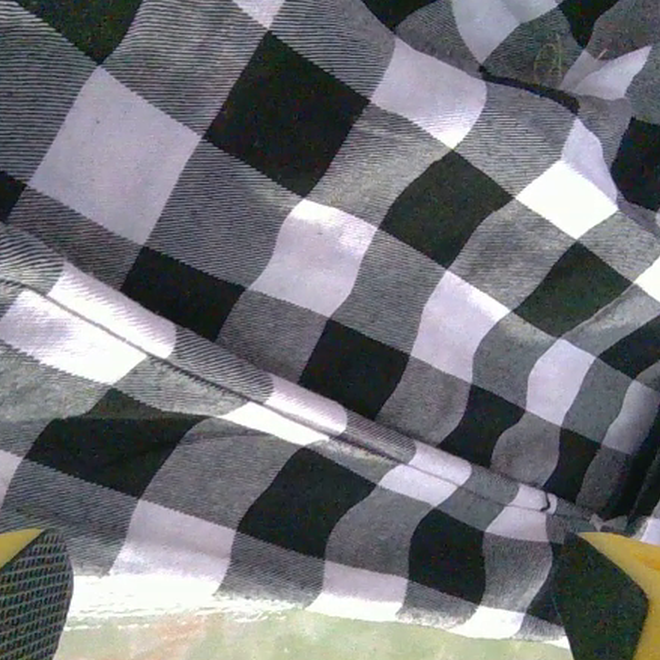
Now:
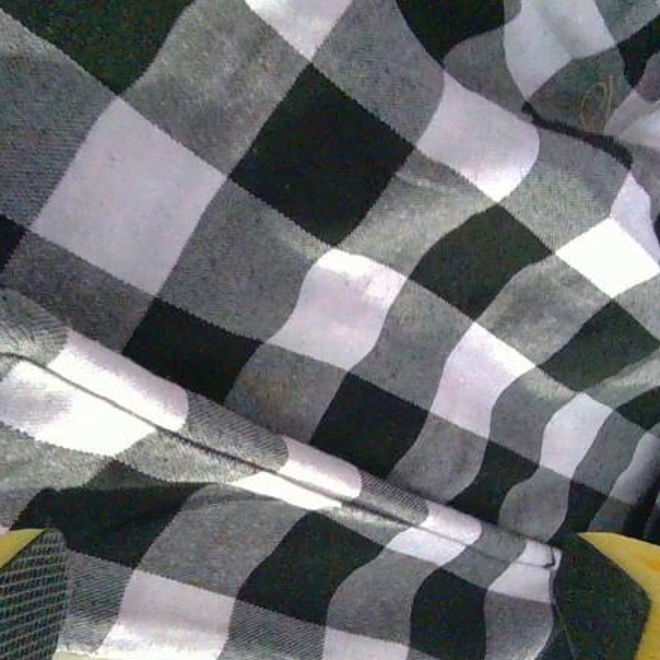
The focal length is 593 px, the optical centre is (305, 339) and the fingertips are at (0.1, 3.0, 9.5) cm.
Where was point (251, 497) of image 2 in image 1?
[243, 433]
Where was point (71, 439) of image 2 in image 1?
[72, 364]
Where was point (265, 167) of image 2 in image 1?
[235, 126]
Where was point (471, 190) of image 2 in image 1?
[426, 138]
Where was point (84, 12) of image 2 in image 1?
out of view
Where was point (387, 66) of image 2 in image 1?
[338, 31]
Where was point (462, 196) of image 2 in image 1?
[418, 144]
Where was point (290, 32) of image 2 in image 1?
[249, 4]
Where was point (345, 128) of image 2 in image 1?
[304, 88]
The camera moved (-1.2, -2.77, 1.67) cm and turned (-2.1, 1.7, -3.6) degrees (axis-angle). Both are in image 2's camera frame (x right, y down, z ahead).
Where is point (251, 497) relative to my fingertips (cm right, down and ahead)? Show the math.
Match in image 1: (243, 433)
Lens distortion: small
Corrected for the turn = (243, 433) rotated by (2.1, -1.7, 3.6) degrees = (220, 407)
Shift in y = 407 − 497 = -90 px
Pixels from centre = 407 − 339 = 68 px
Depth = (focal length × move down − pixels from centre × move ahead) / shift = (593 × (-2.77) − 68 × 1.67) / (-90) = (-1642.61 − 113.56) / (-90) = -1756.17 / (-90) = 19.5 cm
Right of the camera = (x − centre x) × depth / focal length = (251 − 305) × 19.5 / 593 = -1.8 cm
Down from the camera = (y − centre y) × depth / focal length = (497 − 339) × 19.5 / 593 = 5.2 cm
Offset = (right, down, depth) − fingertips = (-1.8, 5.2, 19.5) − (0.1, 3.0, 9.5) = (-1.9, 2.2, 10.0) cm
Between the fingers? no
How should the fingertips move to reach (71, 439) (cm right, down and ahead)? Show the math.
Match in image 1: (72, 364)
Lens distortion: small
Corrected for the turn = (72, 364) rotated by (2.1, -1.7, 3.6) degrees = (51, 327)
Shift in y = 327 − 439 = -112 px
Pixels from centre = 327 − 339 = -12 px
Depth = (focal length × move down − pixels from centre × move ahead) / shift = (593 × (-2.77) − (-12) × 1.67) / (-112) = (-1642.61 − (-20.04)) / (-112) = -1622.57 / (-112) = 14.5 cm
Right of the camera = (x − centre x) × depth / focal length = (71 − 305) × 14.5 / 593 = -5.7 cm
Down from the camera = (y − centre y) × depth / focal length = (439 − 339) × 14.5 / 593 = 2.4 cm
Offset = (right, down, depth) − fingertips = (-5.7, 2.4, 14.5) − (0.1, 3.0, 9.5) = (-5.8, -0.6, 5.0) cm
Between the fingers? no
